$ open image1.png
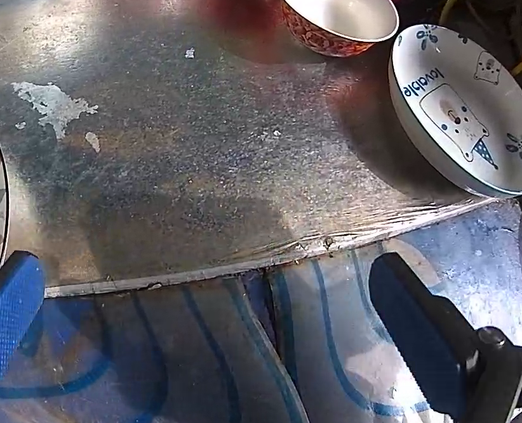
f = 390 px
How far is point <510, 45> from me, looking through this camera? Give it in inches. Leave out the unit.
16.3
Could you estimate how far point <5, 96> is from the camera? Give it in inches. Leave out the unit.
9.0
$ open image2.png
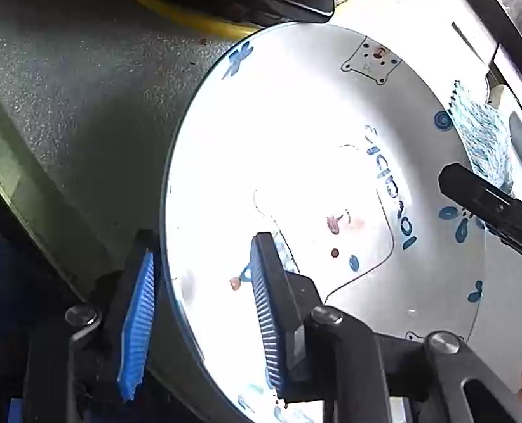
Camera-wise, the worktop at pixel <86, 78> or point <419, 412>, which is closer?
point <419, 412>
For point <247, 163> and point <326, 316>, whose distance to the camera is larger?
point <247, 163>
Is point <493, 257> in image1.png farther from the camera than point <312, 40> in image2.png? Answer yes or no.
Yes
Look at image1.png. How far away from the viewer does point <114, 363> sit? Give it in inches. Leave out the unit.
7.7
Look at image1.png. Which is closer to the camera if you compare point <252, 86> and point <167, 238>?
point <167, 238>
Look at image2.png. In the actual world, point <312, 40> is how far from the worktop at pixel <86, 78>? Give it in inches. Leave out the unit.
4.0
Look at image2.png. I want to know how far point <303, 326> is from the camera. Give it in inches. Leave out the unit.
3.2
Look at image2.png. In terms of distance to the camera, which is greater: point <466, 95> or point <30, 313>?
point <466, 95>
